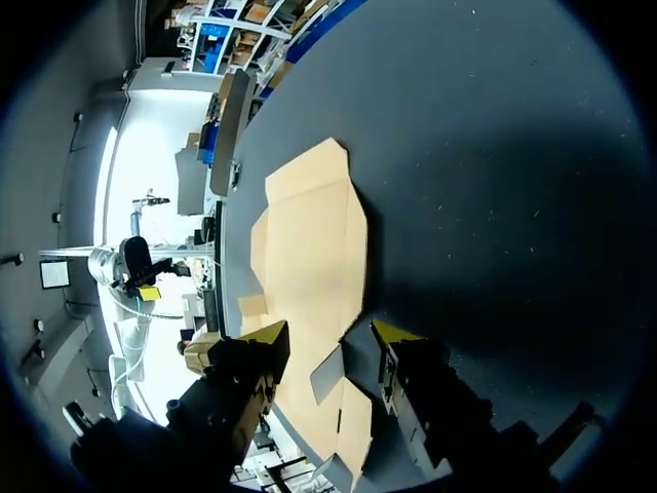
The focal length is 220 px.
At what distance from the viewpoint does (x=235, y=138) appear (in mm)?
1634

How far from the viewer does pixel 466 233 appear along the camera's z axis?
94mm

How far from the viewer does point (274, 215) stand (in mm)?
300

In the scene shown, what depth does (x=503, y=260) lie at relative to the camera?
7.7cm

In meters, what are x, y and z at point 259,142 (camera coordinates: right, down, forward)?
(-0.152, -0.222, 0.403)

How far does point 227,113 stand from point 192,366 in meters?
2.59

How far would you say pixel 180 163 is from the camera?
93.66 inches

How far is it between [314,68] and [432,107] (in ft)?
0.72

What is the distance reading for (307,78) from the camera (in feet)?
0.78

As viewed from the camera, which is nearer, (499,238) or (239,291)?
(499,238)

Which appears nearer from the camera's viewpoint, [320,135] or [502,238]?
[502,238]

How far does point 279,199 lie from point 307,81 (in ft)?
0.59

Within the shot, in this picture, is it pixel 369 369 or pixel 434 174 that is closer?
pixel 434 174

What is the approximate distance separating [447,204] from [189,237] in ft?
7.93

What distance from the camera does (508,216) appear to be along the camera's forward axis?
0.07 m

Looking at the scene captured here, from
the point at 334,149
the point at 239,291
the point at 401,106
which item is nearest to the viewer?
the point at 401,106

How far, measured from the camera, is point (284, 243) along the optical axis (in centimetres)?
26.9

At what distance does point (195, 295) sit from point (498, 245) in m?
3.51

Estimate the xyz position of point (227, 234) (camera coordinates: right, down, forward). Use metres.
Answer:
(-0.352, -0.042, 0.678)

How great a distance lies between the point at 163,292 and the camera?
2.52 meters

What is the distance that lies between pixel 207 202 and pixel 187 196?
0.55 metres

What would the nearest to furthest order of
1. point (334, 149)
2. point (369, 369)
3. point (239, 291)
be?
1. point (369, 369)
2. point (334, 149)
3. point (239, 291)

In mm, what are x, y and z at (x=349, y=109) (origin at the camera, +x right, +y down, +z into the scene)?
(17, -125, 168)
